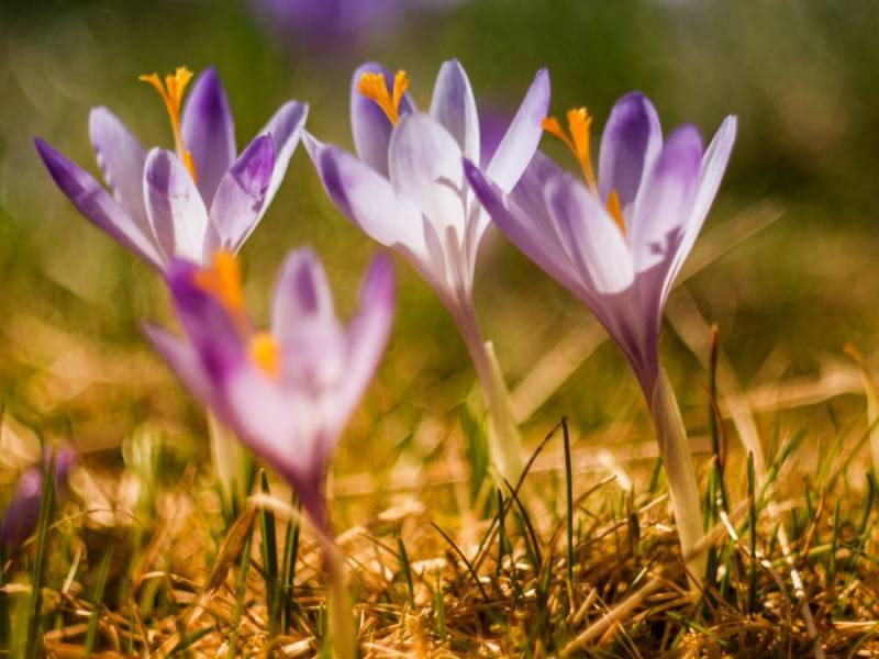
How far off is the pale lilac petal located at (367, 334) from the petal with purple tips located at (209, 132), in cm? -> Best guess: 10.3 cm.
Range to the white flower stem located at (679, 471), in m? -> It's roughly 0.283 m from the lens.
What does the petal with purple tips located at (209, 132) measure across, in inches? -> Approximately 0.4 in.
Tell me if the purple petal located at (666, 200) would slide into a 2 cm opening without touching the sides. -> Yes
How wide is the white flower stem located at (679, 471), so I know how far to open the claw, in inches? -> 0.2 in wide.
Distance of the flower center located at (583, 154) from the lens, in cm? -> 28.1 cm.
